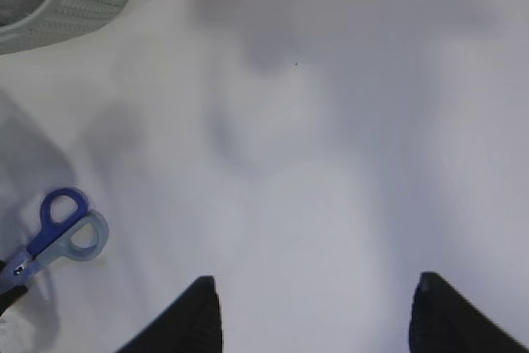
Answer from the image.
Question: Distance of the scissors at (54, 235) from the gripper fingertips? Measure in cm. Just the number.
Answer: 27.2

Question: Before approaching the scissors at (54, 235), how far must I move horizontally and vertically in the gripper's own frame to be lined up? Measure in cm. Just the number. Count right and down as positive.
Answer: [-17.1, 9.3]

